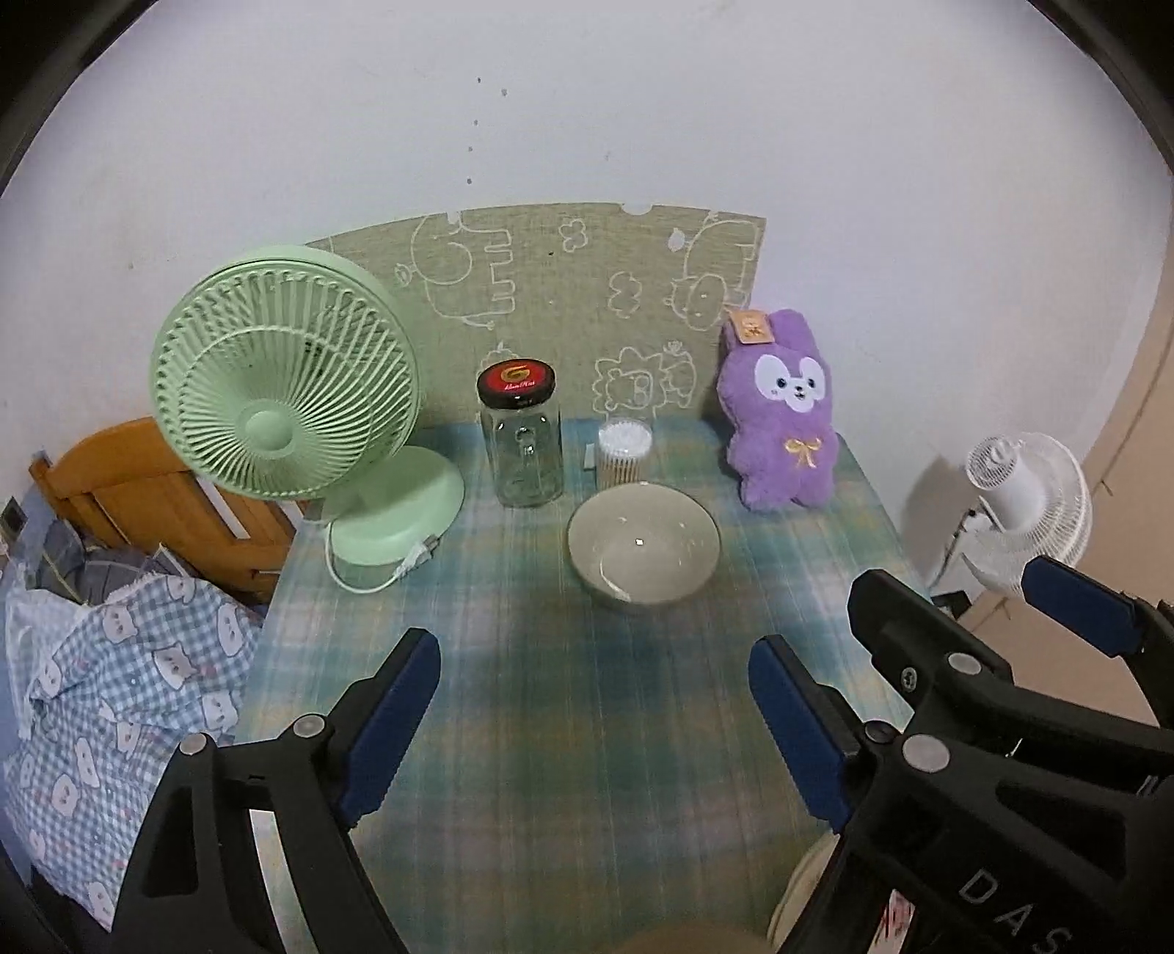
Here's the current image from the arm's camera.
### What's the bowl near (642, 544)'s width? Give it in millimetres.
about 124 millimetres

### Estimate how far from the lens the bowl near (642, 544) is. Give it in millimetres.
about 404 millimetres

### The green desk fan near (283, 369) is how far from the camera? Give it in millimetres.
about 220 millimetres

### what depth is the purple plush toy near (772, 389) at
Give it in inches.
about 16.9 inches

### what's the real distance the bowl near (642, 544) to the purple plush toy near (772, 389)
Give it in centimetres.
about 21.2 centimetres

